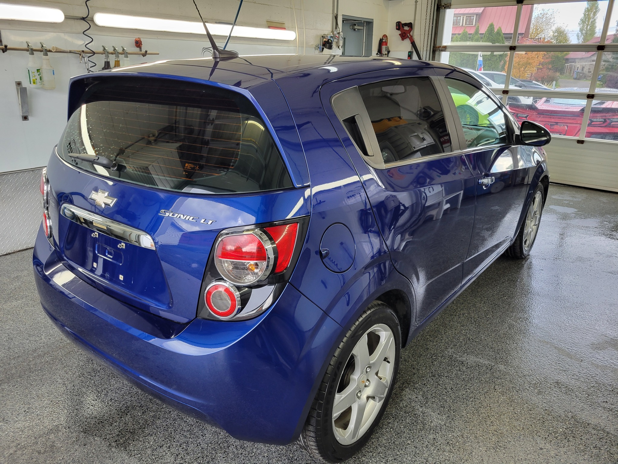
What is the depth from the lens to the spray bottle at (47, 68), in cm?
340.7
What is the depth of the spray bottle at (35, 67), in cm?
322.7
